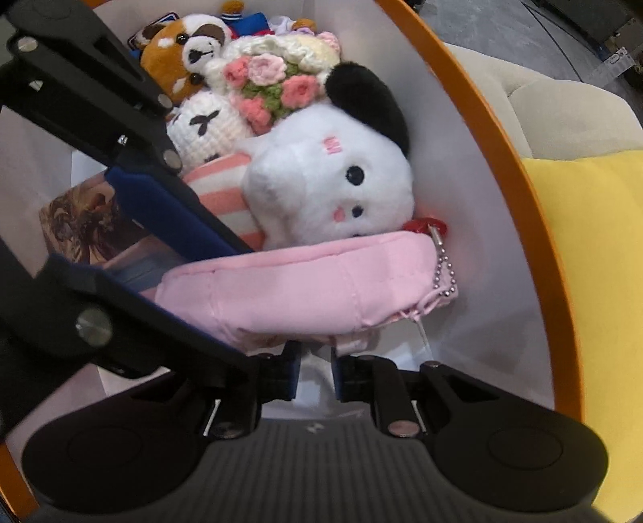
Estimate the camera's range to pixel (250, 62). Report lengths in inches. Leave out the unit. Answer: 6.8
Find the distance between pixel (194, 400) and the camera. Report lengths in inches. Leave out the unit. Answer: 2.8
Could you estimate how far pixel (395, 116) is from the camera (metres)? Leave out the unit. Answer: 0.160
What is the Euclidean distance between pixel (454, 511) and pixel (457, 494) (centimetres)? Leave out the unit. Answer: 0.4
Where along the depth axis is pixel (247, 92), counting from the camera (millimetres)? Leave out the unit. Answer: 180
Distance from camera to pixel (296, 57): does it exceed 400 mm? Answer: No.
